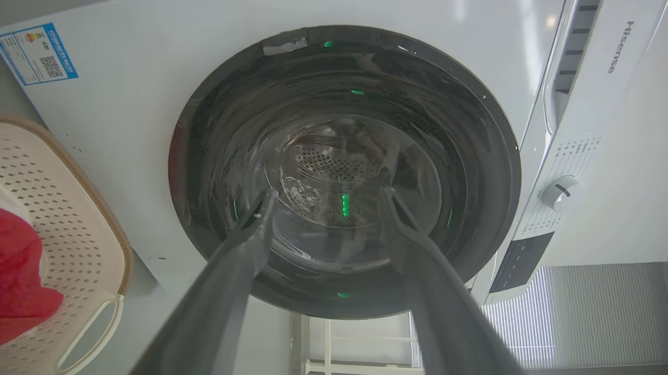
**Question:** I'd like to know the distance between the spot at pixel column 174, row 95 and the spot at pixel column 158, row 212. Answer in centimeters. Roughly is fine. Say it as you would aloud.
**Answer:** twenty-four centimetres

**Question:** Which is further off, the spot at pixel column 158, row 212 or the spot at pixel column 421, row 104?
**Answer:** the spot at pixel column 158, row 212

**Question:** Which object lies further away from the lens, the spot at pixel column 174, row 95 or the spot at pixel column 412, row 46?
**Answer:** the spot at pixel column 174, row 95

